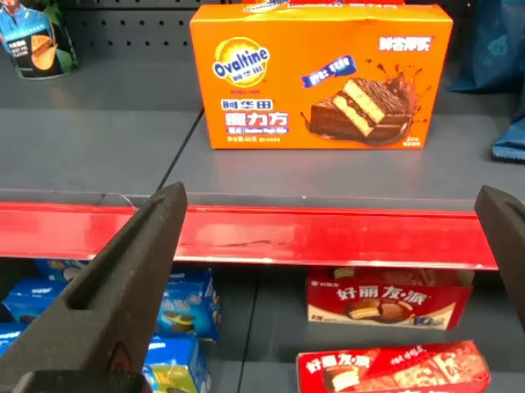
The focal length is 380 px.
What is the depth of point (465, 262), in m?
0.27
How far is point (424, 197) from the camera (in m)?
0.27
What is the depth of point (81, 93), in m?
0.41
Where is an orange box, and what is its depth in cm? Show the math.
Location: (320, 75)
Edge pixels: (198, 74), (440, 74)
Apparent span = 440 - 198 = 242 px
Physical span ≈ 17.9 cm
Distance = focal length · physical span / apparent span = 380 · 17.9 / 242 = 28.1 cm
